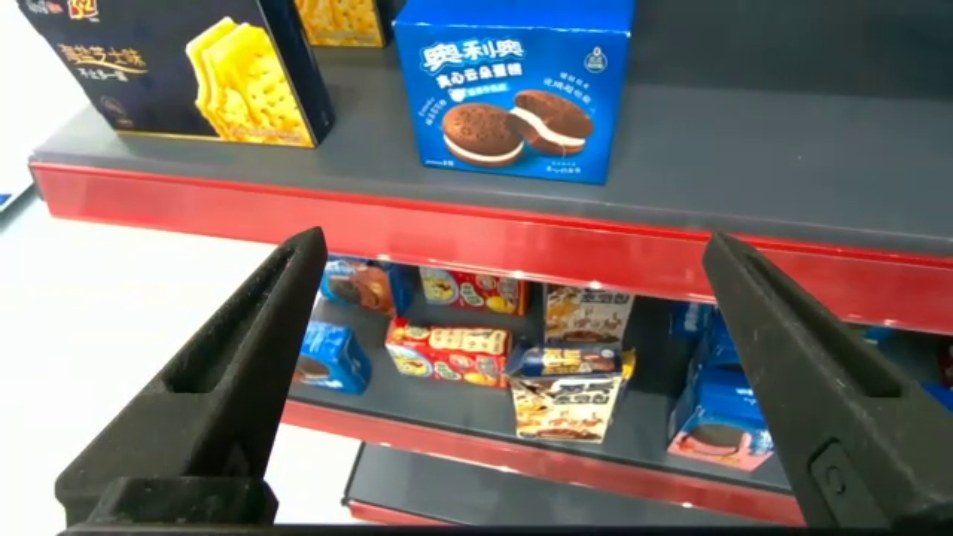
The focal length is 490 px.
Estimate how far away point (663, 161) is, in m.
0.263
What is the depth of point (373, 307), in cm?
66.9
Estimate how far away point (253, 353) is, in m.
0.087
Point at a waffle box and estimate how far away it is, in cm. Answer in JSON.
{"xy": [194, 69], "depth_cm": 26.1}
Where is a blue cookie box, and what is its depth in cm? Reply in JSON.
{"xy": [551, 30], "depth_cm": 19.3}
